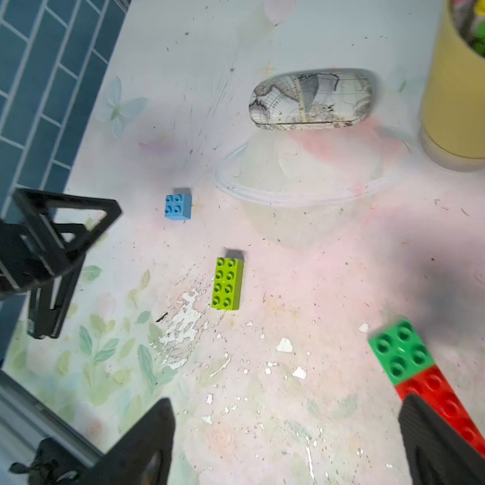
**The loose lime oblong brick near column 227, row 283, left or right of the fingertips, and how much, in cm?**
left: 7.5

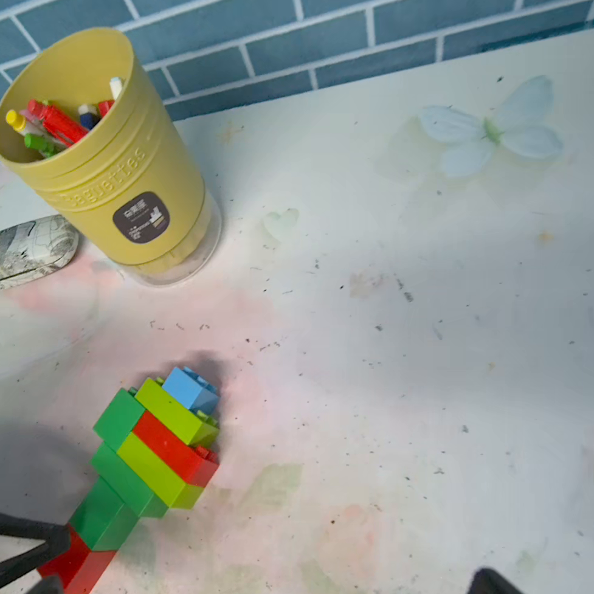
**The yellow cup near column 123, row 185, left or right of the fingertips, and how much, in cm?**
left: 10.0

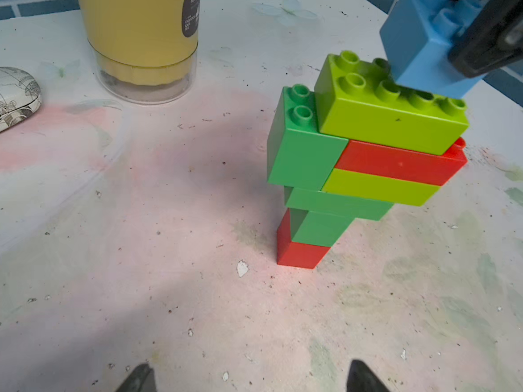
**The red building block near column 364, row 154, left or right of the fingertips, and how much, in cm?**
right: 5.5

